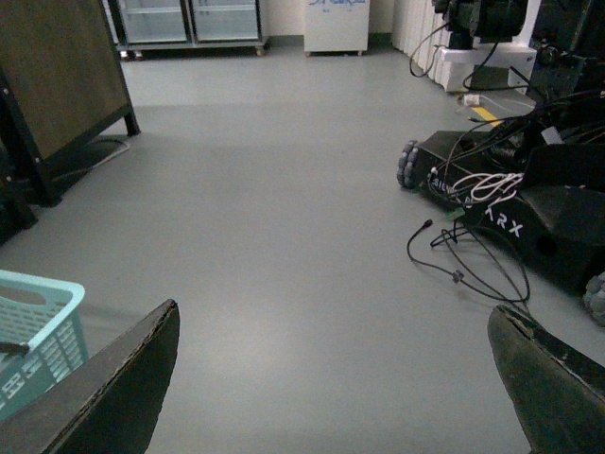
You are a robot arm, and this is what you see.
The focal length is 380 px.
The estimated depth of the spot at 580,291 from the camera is 75.4 centimeters.
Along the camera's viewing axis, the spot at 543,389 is 8.0 centimeters out.
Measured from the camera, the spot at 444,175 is 99.2 centimeters away.
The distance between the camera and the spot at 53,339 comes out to 51.3 centimeters.
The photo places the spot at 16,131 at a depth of 107.6 centimeters.
